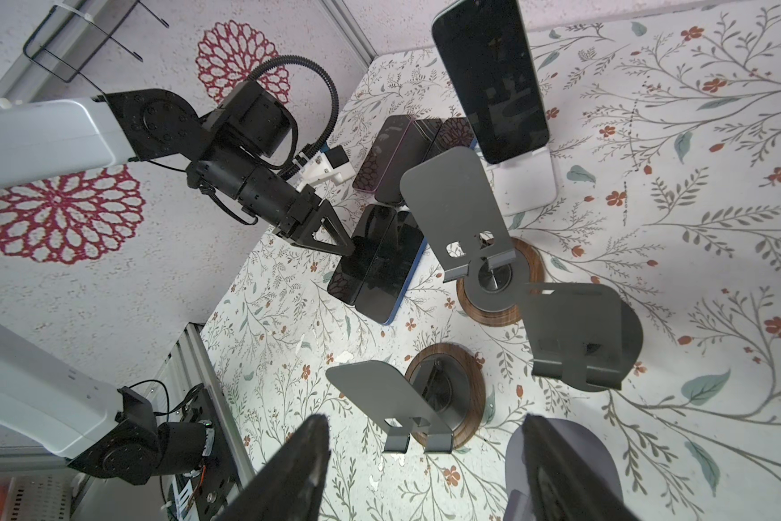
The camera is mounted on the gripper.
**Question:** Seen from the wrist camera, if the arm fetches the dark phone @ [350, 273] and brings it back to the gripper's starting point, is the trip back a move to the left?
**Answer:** no

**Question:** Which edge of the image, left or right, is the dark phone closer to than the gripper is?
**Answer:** left

